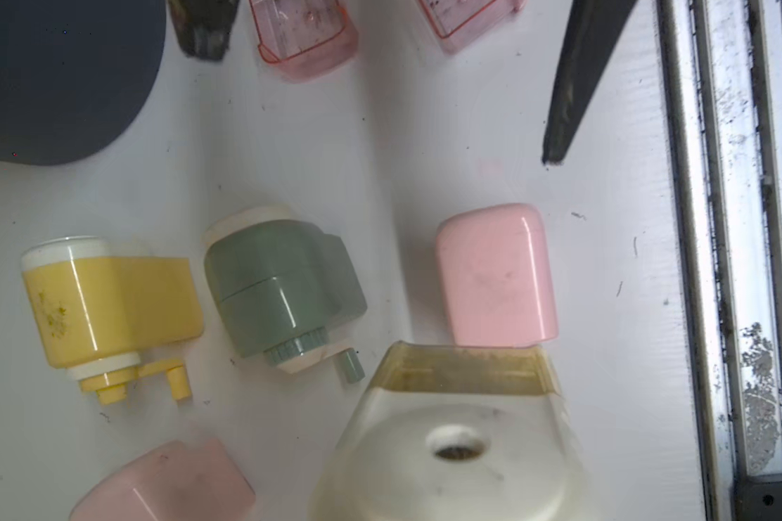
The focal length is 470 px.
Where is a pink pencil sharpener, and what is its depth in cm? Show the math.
Location: (489, 243)
Endpoints: (441, 285), (549, 270)
Apparent size = √((549 − 441)² + (285 − 270)²) = 109 px
Actual size ≈ 5.1 cm
Depth = focal length × actual size ÷ apparent size = 470 × 5.1 ÷ 109 = 22.0 cm
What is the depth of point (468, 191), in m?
0.294
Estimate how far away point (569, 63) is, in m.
0.090
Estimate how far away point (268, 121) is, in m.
0.306
